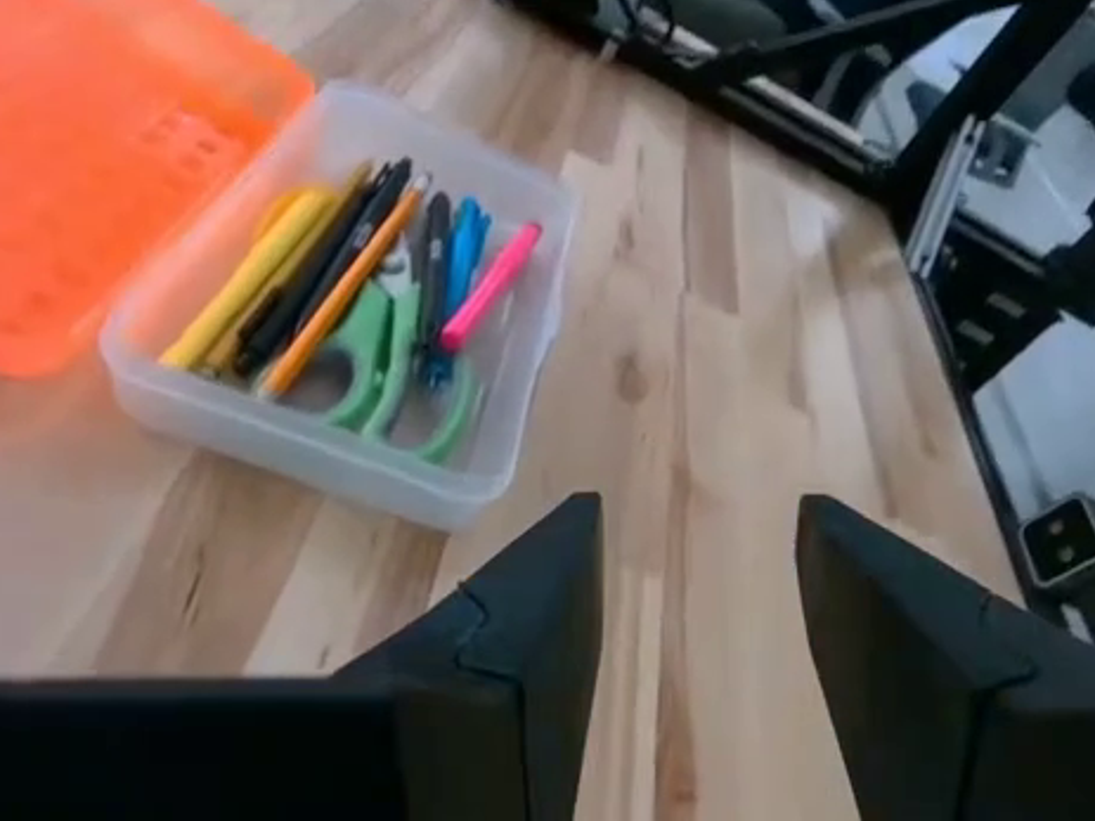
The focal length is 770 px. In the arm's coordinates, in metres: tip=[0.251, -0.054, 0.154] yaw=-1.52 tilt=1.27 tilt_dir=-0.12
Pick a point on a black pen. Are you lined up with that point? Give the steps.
Black pen: at (266, 334)
Spot straight below the gripper: below the picture
Offset right in the picture ≈ -0.096 m
Offset up in the picture ≈ 0.157 m
Picture right, in the arm's axes = (cos(yaw), sin(yaw)) = (cos(-1.52), sin(-1.52)) = (0.051, -0.999)
Picture up, in the arm's axes = (-sin(yaw), cos(yaw)) = (0.999, 0.051)
Move = offset right × picture right + offset up × picture up = -0.096 × (0.051, -0.999) + 0.157 × (0.999, 0.051) = (0.152, 0.104) m
Target = tip + move = (0.251, -0.054) + (0.152, 0.104) = (0.403, 0.050) m
Length of the move = √(0.152² + 0.104²) = 0.184 m
Lined up (within 0.02 m)? 0.184 ≥ 0.02, so no
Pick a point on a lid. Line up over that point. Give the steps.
Lid: at (86, 100)
Spot straight below the gripper: below the picture
Offset right in the picture ≈ -0.207 m
Offset up in the picture ≈ 0.257 m
Picture right, in the arm's axes = (cos(yaw), sin(yaw)) = (cos(-1.52), sin(-1.52)) = (0.051, -0.999)
Picture up, in the arm's axes = (-sin(yaw), cos(yaw)) = (0.999, 0.051)
Move = offset right × picture right + offset up × picture up = -0.207 × (0.051, -0.999) + 0.257 × (0.999, 0.051) = (0.246, 0.220) m
Target = tip + move = (0.251, -0.054) + (0.246, 0.220) = (0.497, 0.166) m
Length of the move = √(0.246² + 0.220²) = 0.330 m
Already lined up (within 0.02 m)? 0.330 ≥ 0.02, so no
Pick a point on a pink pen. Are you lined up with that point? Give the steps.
Pink pen: at (507, 266)
Spot straight below the gripper: below the picture
Offset right in the picture ≈ -0.021 m
Offset up in the picture ≈ 0.243 m
Picture right, in the arm's axes = (cos(yaw), sin(yaw)) = (cos(-1.52), sin(-1.52)) = (0.051, -0.999)
Picture up, in the arm's axes = (-sin(yaw), cos(yaw)) = (0.999, 0.051)
Move = offset right × picture right + offset up × picture up = -0.021 × (0.051, -0.999) + 0.243 × (0.999, 0.051) = (0.242, 0.033) m
Target = tip + move = (0.251, -0.054) + (0.242, 0.033) = (0.493, -0.021) m
Length of the move = √(0.242² + 0.033²) = 0.244 m
Lined up (within 0.02 m)? 0.244 ≥ 0.02, so no
